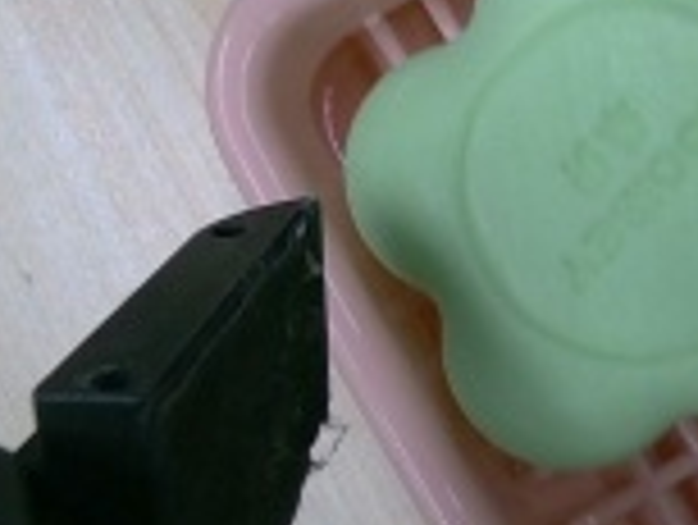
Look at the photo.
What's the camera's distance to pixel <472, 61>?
Roughly 10.8 centimetres
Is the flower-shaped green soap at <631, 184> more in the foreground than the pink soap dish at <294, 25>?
Yes
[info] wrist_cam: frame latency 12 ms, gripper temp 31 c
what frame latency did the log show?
12 ms
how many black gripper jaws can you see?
just one
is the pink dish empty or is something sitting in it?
something's sitting in it
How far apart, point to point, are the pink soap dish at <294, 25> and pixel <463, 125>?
Roughly 3.4 centimetres
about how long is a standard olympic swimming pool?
it's 50 metres long.
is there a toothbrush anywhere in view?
no, there's no toothbrush in view.
